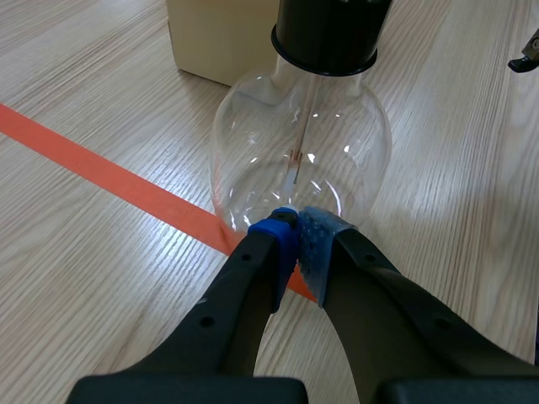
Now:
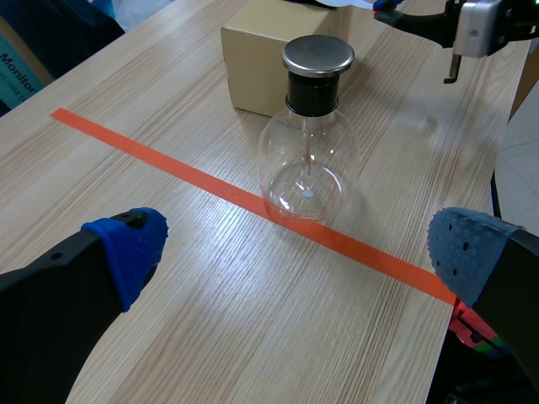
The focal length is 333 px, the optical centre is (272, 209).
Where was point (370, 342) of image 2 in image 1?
out of view
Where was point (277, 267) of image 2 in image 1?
hidden
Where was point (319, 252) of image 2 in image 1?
[309, 315]
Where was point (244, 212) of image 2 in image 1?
[185, 239]
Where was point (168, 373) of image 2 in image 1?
out of view
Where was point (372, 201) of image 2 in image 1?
[387, 227]
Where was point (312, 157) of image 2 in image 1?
[310, 157]
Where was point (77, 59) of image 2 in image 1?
out of view
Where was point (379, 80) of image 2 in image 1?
[384, 50]
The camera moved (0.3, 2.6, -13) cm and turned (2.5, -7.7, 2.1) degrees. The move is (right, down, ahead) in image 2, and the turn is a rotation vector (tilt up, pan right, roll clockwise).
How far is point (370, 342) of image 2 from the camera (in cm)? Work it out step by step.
Match in image 1: out of view, so can't triangulate
Estimated depth ≈ 26.1 cm
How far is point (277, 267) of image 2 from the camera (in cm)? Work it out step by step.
Match in image 1: hidden, so can't triangulate
Estimated depth ≈ 30.2 cm
